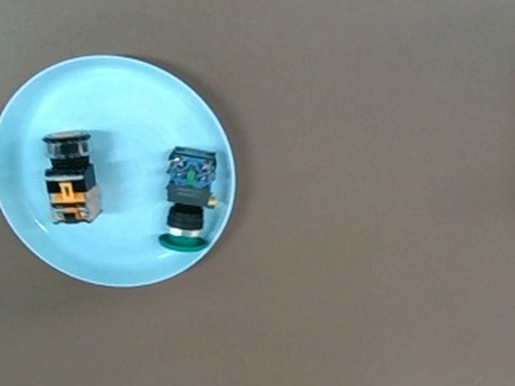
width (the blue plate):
18 cm.
